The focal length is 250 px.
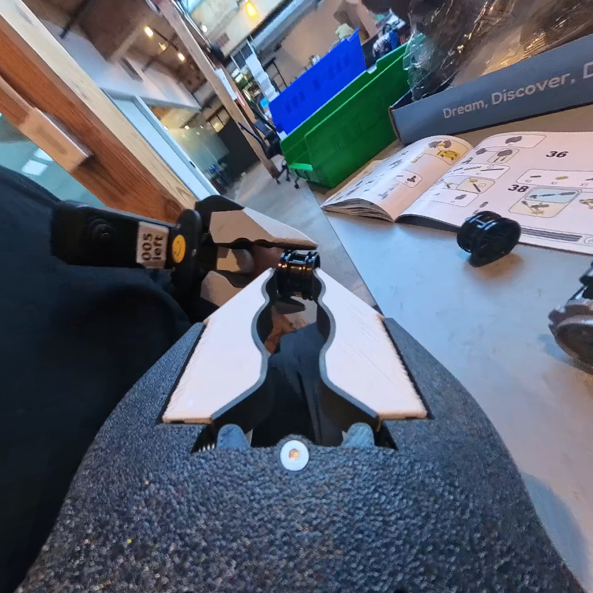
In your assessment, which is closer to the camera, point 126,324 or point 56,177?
point 126,324

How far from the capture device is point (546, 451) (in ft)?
0.342

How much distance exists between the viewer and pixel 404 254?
9.31 inches

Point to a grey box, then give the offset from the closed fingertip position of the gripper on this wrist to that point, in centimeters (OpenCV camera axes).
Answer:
(500, 99), offset (22.5, -20.2, 12.1)

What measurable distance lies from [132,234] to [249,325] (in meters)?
0.171

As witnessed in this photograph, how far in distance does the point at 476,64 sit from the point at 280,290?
0.392 m

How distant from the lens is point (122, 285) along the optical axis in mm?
233

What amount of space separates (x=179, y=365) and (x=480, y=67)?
0.452 m

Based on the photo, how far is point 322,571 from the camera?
3.8 cm

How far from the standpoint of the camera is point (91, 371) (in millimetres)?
173

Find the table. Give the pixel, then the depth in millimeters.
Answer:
[433,320], 173 millimeters

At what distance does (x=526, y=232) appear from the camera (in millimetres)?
177

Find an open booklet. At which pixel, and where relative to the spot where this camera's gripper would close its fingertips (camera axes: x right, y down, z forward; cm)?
(481,173), offset (17.3, -10.1, 8.0)

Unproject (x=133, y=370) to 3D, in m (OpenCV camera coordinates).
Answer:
(-0.129, 0.059, 0.197)

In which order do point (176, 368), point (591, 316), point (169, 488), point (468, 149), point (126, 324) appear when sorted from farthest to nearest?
point (468, 149) > point (126, 324) > point (591, 316) > point (176, 368) > point (169, 488)

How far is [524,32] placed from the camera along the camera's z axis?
0.249 meters

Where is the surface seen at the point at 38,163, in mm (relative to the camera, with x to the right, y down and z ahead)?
(-3109, -1606, 2998)

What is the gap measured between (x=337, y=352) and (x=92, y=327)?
0.199 metres

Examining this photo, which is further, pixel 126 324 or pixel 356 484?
pixel 126 324

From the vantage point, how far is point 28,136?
1.925 feet
